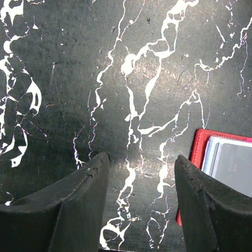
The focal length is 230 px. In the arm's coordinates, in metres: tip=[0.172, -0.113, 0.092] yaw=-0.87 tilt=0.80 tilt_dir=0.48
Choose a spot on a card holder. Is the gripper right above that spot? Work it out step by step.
Card holder: at (198, 148)
Going straight down, the gripper lands at: (124, 141)
Gap right in the picture: about 0.075 m
Gap up in the picture: about -0.009 m
Picture right, in the arm's axes = (cos(yaw), sin(yaw)) = (cos(-0.87), sin(-0.87)) = (0.645, -0.764)
Picture up, in the arm's axes = (-sin(yaw), cos(yaw)) = (0.764, 0.645)
Move = gap right * picture right + gap up * picture up = 0.075 * (0.645, -0.764) + (-0.009) * (0.764, 0.645) = (0.041, -0.063) m
New position = tip + move = (0.172, -0.113) + (0.041, -0.063) = (0.213, -0.176) m
Distance to move = sqrt(0.041^2 + (-0.063)^2) = 0.075 m
Lined up (within 0.02 m)? 0.075 >= 0.02, so no
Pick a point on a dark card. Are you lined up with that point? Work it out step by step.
Dark card: at (238, 167)
Going straight down, the gripper lands at: (124, 141)
Gap right in the picture: about 0.116 m
Gap up in the picture: about -0.028 m
Picture right, in the arm's axes = (cos(yaw), sin(yaw)) = (cos(-0.87), sin(-0.87)) = (0.645, -0.764)
Picture up, in the arm's axes = (-sin(yaw), cos(yaw)) = (0.764, 0.645)
Move = gap right * picture right + gap up * picture up = 0.116 * (0.645, -0.764) + (-0.028) * (0.764, 0.645) = (0.053, -0.107) m
New position = tip + move = (0.172, -0.113) + (0.053, -0.107) = (0.225, -0.220) m
Distance to move = sqrt(0.053^2 + (-0.107)^2) = 0.119 m
Lined up (within 0.02 m)? 0.119 >= 0.02, so no
